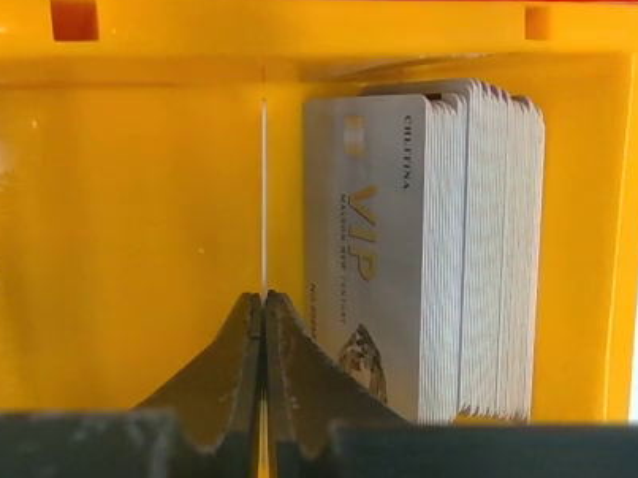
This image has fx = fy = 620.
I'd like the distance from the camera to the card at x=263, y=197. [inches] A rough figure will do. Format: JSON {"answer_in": 7}
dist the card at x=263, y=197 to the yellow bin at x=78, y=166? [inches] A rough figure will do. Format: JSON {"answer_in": 2}
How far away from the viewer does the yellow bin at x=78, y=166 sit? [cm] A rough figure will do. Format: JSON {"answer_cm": 17}
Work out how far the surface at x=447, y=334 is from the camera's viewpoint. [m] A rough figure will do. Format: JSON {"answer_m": 0.16}
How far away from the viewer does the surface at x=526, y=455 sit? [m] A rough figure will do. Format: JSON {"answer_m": 0.03}
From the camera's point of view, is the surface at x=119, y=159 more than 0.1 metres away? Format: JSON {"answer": true}
